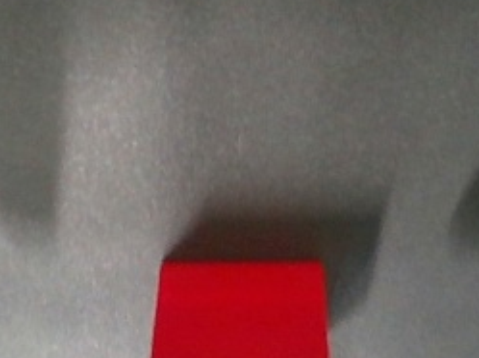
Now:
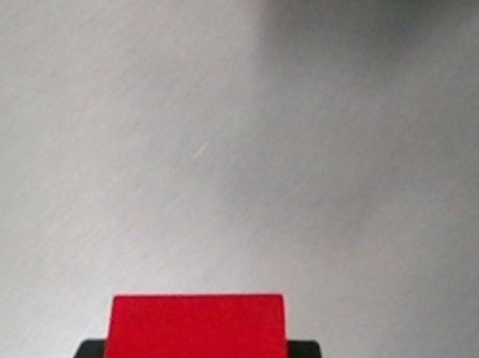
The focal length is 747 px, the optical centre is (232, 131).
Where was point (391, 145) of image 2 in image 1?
out of view
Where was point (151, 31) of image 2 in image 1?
out of view
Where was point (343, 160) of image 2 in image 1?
out of view
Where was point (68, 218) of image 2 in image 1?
out of view
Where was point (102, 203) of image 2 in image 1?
out of view
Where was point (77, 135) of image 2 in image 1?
out of view
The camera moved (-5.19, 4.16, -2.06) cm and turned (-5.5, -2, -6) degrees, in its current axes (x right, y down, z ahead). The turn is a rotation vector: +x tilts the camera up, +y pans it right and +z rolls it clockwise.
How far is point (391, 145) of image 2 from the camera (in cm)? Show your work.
Match in image 1: out of view, so can't triangulate
Depth ≈ 22.1 cm
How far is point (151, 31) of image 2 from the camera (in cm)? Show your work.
Match in image 1: out of view, so can't triangulate
Depth ≈ 20.2 cm
